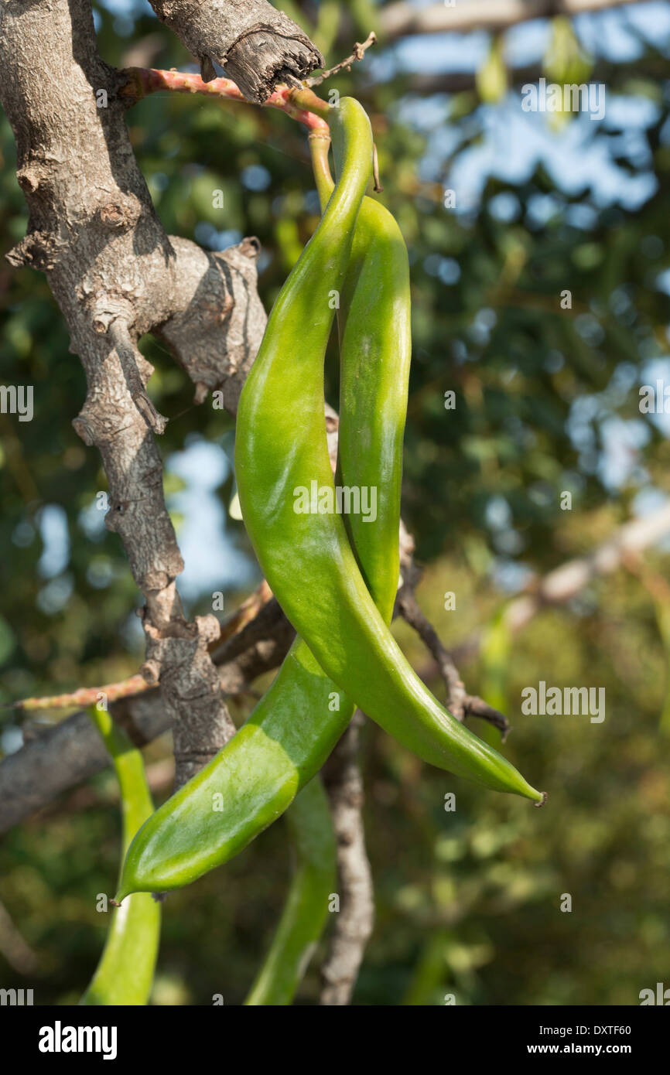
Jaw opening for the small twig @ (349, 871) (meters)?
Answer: 0.008
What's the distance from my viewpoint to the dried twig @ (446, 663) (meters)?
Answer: 0.269
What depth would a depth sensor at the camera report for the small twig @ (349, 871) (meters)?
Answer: 0.349
